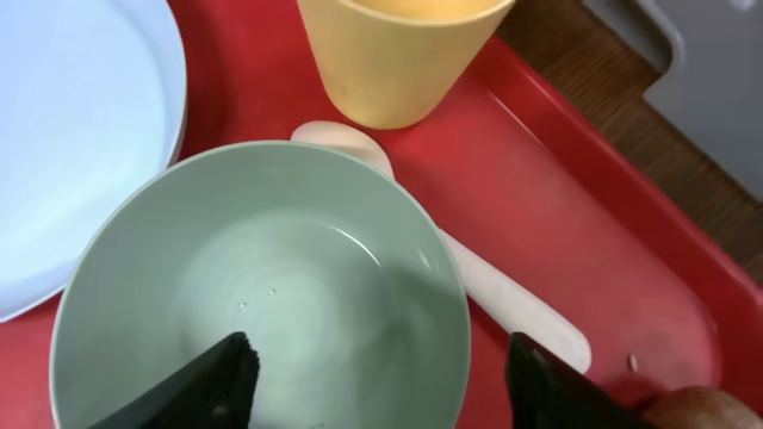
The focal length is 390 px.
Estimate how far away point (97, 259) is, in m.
0.119
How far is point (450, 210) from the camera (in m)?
0.175
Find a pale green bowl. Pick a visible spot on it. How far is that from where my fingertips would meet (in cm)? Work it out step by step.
Where the fingertips would meet: at (378, 352), depth ~ 9.5 cm
Pale green bowl: at (274, 274), depth ~ 15.8 cm
Forward = object depth - fingertip depth = 15.8 - 9.5 = 6.3 cm
Right of the fingertips ~ -4.3 cm
Down from the fingertips ~ -1.0 cm
Total distance = sqrt(forward**2 + right**2 + down**2) = sqrt(6.3**2 + (-4.3)**2 + (-1.0)**2) = 7.7 cm
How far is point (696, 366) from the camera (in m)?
0.167
